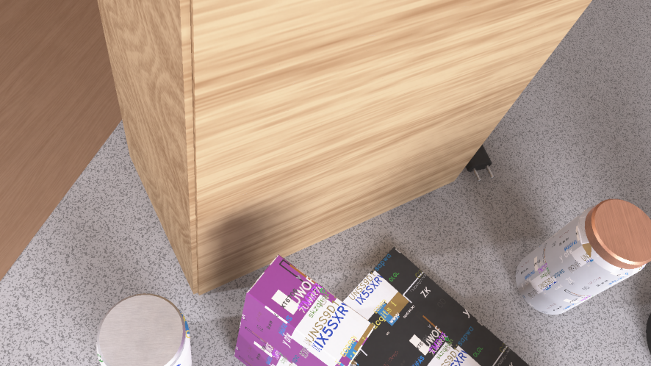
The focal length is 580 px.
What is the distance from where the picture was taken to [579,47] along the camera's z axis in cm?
87.6

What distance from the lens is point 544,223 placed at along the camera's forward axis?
2.328 ft

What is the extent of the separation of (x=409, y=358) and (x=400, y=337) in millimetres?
22

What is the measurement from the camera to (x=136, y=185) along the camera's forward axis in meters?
0.636

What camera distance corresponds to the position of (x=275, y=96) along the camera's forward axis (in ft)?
1.132

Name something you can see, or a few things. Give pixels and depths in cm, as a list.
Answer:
- book (421,323): 60.6 cm
- jar (586,256): 54.1 cm

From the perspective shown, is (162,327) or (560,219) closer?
(162,327)

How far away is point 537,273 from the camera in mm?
614

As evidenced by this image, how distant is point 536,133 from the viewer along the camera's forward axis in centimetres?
77.7

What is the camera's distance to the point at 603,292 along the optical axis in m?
0.677

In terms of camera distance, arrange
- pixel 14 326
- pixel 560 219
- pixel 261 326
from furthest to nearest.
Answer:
pixel 560 219, pixel 14 326, pixel 261 326

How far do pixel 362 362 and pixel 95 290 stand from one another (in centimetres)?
27.4

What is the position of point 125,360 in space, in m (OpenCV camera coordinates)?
(-0.151, 0.133, 0.437)

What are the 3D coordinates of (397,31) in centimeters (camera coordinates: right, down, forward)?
(4.4, -9.2, 35.3)

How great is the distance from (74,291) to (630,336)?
0.600m

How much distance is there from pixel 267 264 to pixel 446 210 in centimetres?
22.6

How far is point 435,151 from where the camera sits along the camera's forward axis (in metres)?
0.581

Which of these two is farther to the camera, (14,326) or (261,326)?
(14,326)
